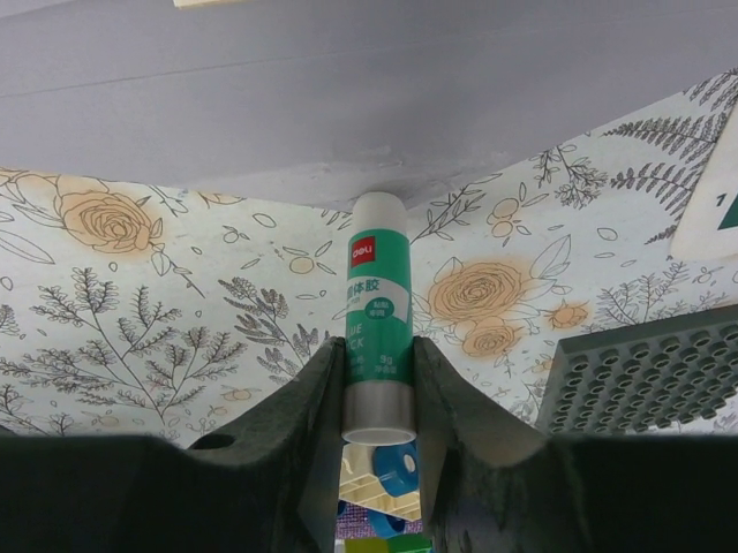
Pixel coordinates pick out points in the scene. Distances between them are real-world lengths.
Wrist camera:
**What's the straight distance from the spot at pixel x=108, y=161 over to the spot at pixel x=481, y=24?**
About 10.9 cm.

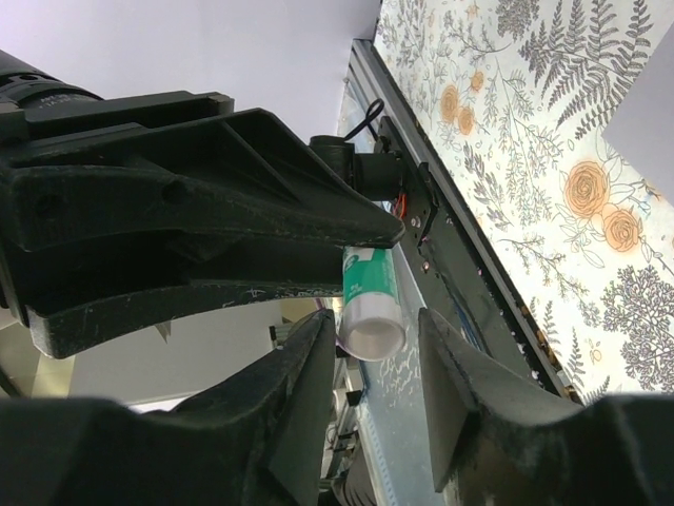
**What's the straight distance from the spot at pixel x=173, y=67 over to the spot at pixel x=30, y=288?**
About 68.6 cm.

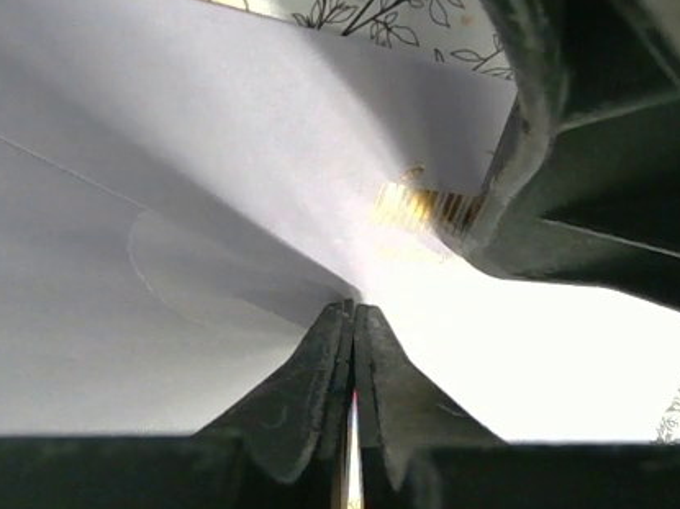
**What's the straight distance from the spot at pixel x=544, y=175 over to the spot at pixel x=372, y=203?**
About 4.5 cm.

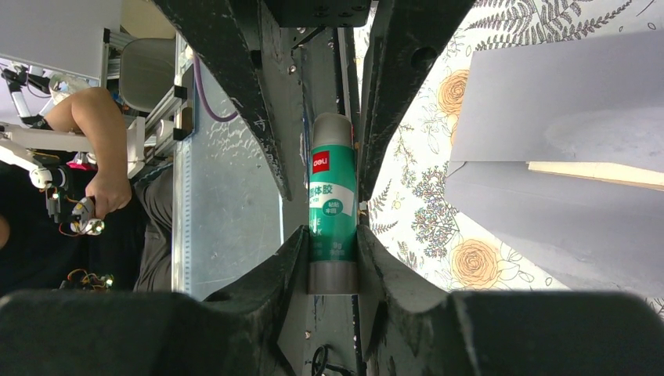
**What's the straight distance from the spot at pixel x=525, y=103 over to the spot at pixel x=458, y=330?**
About 26.7 cm.

